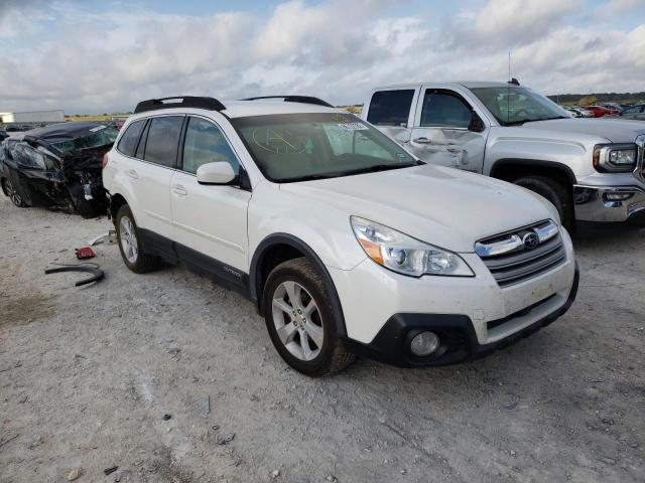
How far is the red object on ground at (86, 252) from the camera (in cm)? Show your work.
Opposite edges: (75, 255), (94, 251)
Actual size ≈ 23.6 cm
Apparent size = sqrt((94 - 75)^2 + (255 - 251)^2) = 19 px
Focal length ≈ 510 px
Distance from the camera = focal length * actual size / apparent size = 510 * 23.6 / 19 = 633.5 cm
